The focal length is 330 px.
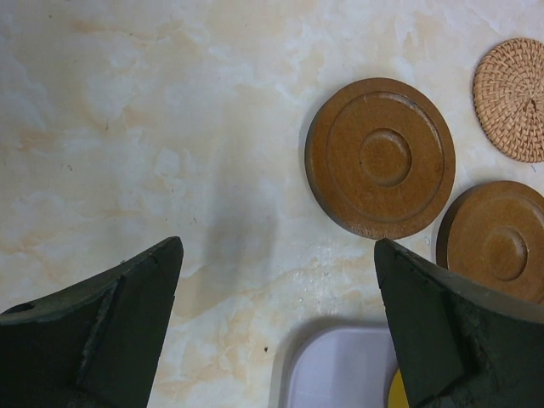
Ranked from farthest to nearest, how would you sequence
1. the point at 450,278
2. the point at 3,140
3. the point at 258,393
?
1. the point at 258,393
2. the point at 3,140
3. the point at 450,278

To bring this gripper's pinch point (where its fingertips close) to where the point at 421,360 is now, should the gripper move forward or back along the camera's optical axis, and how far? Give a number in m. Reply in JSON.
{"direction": "back", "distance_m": 0.048}

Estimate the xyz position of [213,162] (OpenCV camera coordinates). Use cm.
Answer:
(-3.9, -2.6, 20.5)

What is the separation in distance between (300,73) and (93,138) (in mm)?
135

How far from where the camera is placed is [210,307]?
0.656 ft

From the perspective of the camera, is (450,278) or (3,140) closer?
(450,278)

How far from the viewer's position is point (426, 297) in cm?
9.7

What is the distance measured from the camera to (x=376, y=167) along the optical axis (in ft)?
0.740

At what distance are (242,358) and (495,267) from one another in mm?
194

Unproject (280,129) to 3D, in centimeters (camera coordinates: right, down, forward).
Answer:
(0.2, -4.9, 21.6)

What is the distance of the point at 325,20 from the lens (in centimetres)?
22.8

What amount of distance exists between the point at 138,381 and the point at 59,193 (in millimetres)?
127

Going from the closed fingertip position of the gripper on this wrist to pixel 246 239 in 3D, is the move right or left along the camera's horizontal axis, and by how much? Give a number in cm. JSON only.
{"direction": "left", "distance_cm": 2.0}

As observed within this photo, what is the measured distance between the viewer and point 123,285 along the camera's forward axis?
9.6cm

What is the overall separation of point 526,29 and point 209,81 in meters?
0.263

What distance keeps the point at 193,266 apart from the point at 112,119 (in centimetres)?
9.8

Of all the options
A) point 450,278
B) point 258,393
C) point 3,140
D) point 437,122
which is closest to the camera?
point 450,278

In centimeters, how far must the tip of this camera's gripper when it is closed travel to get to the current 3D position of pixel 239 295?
7.0

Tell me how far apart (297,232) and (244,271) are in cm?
4.2

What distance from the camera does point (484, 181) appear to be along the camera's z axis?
25.3 centimetres

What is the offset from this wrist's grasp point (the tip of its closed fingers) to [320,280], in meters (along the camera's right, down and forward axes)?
(0.028, 0.030, 0.068)

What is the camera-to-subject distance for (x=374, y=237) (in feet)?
0.724

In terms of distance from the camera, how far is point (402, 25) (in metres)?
0.242

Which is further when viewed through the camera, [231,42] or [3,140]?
[231,42]

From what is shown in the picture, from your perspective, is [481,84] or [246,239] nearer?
[246,239]

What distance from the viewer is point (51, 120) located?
18.5 centimetres

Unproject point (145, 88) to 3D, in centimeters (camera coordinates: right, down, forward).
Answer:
(-7.8, -6.9, 19.8)
